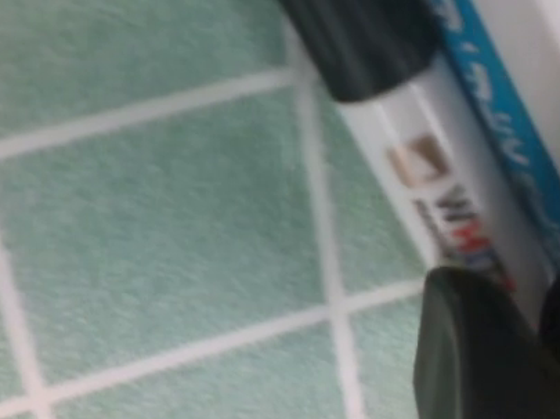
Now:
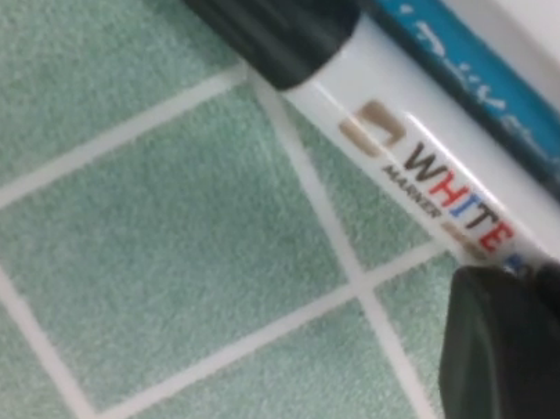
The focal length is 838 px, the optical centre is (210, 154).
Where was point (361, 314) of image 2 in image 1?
[329, 337]
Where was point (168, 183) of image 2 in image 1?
[184, 169]
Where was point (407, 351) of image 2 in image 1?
[360, 381]
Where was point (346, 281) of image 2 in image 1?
[325, 301]
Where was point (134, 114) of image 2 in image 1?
[172, 93]
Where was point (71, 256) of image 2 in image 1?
[69, 221]
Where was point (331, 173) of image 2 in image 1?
[337, 195]
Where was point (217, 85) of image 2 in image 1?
[262, 82]
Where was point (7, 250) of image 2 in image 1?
[7, 201]
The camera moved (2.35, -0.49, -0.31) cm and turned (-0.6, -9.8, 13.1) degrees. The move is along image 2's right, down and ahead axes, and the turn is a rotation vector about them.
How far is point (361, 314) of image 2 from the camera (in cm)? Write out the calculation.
Same point in image 1: (329, 337)
Lens distortion: small
Without the rotation = (329, 337) rotated by (0.6, 9.8, -13.1) degrees = (519, 286)
Parallax in x = 519 - 361 = 158 px
Pixels from centre = 519 - 210 = 309 px
Depth = (focal length * move right - pixels from centre * move ahead) / parallax = (838 * 2.35 - 309 * (-0.31)) / 158 = (1969.3 - (-95.79)) / 158 = 2065.09 / 158 = 13.1 cm
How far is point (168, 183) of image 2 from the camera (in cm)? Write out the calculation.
Same point in image 1: (184, 169)
Lens distortion: small
Without the rotation = (184, 169) rotated by (0.6, 9.8, -13.1) degrees = (330, 149)
Parallax in x = 330 - 168 = 162 px
Pixels from centre = 330 - 210 = 120 px
Depth = (focal length * move right - pixels from centre * move ahead) / parallax = (838 * 2.35 - 120 * (-0.31)) / 162 = (1969.3 - (-37.2)) / 162 = 2006.5 / 162 = 12.4 cm
